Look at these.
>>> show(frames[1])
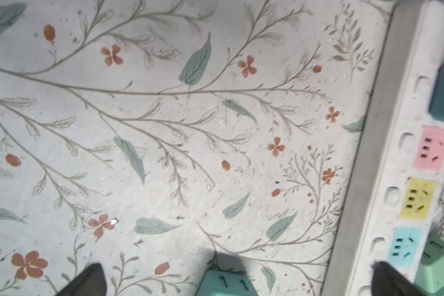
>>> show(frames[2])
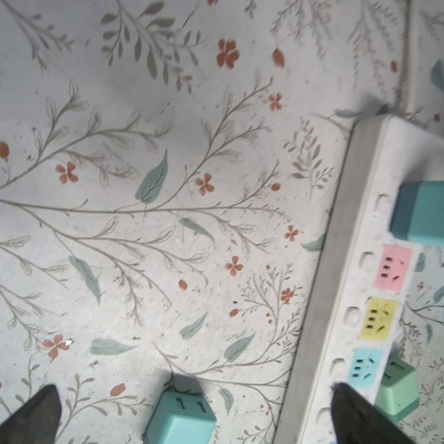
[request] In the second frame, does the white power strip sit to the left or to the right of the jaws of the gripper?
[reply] right
